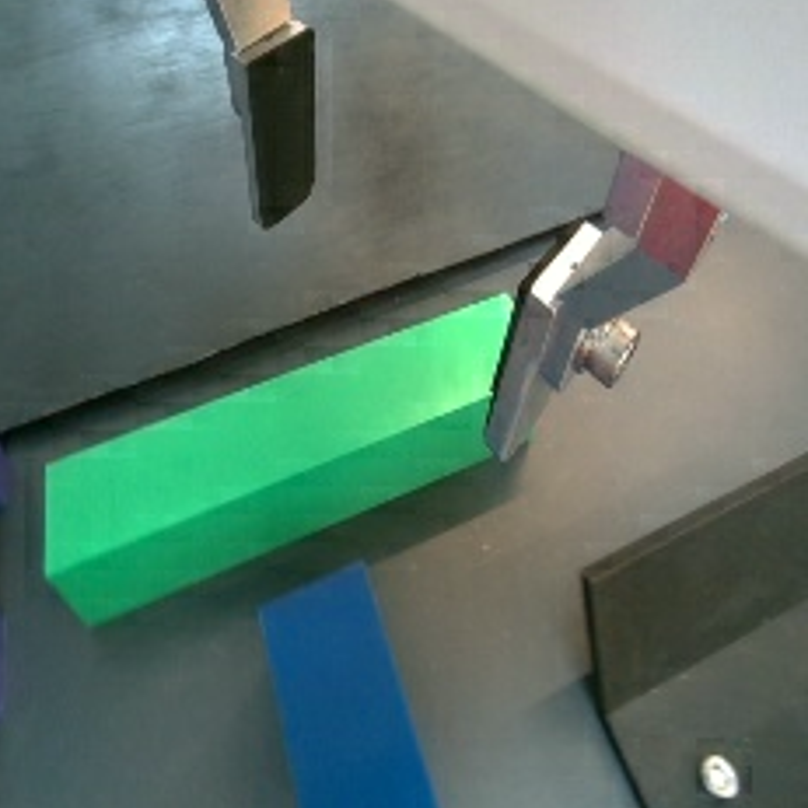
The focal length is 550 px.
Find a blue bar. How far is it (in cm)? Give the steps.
Position in the image: (355, 757)
Edge pixels: (286, 739), (403, 704)
Apparent size = √((403 − 286)² + (739 − 704)²) = 122 px
Real size ≈ 3.6 cm
Depth = focal length × real size / apparent size = 550 × 3.6 / 122 = 16.2 cm
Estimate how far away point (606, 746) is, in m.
0.191
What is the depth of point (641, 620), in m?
0.188
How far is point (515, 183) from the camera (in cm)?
29.8
